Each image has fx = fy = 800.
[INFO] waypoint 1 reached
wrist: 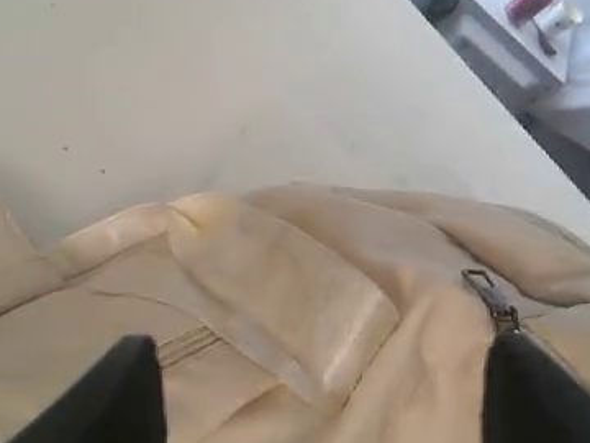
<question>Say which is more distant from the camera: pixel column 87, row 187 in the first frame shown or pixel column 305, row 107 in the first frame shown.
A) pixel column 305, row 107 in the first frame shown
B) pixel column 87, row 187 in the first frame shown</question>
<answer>A</answer>
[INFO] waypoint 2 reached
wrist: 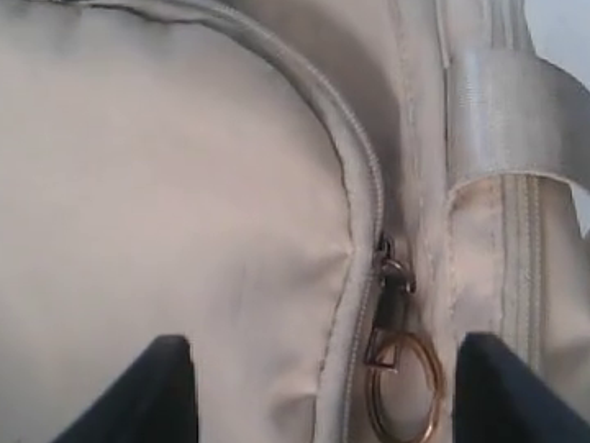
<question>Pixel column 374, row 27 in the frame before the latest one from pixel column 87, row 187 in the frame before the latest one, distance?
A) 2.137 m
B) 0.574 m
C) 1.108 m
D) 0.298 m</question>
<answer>D</answer>
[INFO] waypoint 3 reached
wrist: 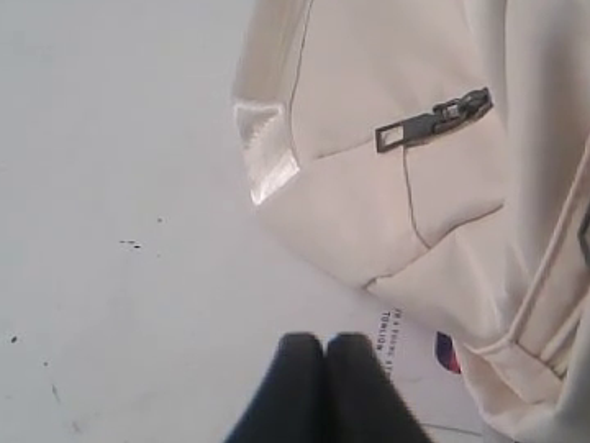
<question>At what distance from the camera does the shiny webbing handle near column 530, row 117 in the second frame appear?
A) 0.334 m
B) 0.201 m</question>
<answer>B</answer>
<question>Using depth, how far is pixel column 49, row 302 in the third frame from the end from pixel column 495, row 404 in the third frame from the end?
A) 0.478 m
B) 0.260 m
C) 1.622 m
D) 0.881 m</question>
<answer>B</answer>
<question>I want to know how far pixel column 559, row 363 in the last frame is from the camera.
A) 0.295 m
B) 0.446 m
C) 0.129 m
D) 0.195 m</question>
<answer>D</answer>
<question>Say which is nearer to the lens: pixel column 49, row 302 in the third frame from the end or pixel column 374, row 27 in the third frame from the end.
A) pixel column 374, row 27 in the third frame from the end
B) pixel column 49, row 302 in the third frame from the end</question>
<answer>B</answer>
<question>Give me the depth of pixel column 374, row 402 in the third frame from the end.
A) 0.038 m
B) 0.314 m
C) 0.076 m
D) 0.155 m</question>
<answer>B</answer>
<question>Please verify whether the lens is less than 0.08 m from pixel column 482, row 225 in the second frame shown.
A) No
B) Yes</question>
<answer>A</answer>
